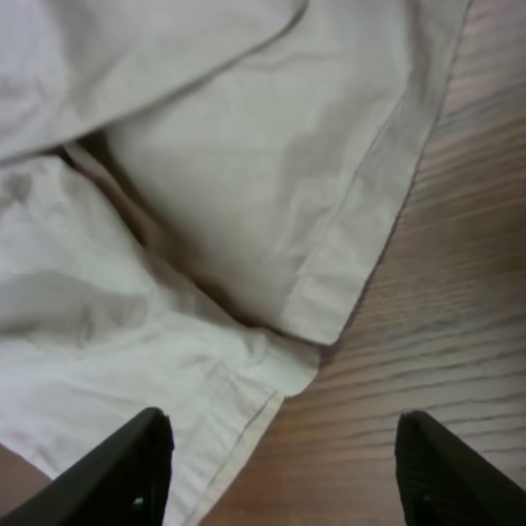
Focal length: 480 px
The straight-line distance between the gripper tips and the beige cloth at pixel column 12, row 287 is 11 inches.
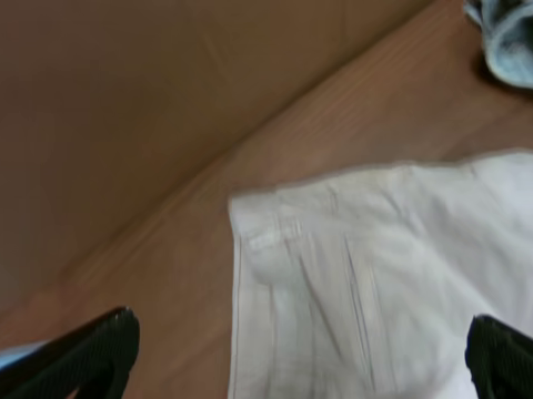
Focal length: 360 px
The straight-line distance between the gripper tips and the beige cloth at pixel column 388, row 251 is 11 inches.
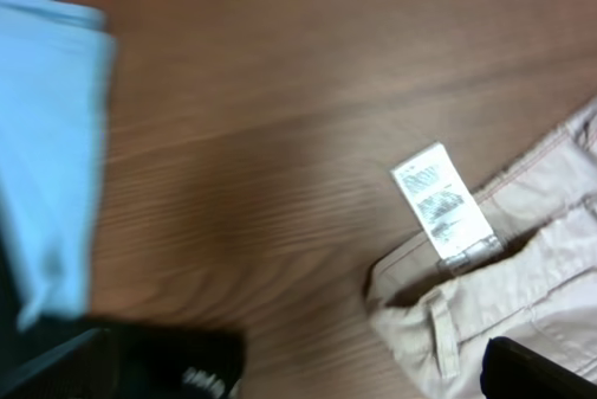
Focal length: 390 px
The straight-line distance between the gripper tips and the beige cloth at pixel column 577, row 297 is 10 inches.
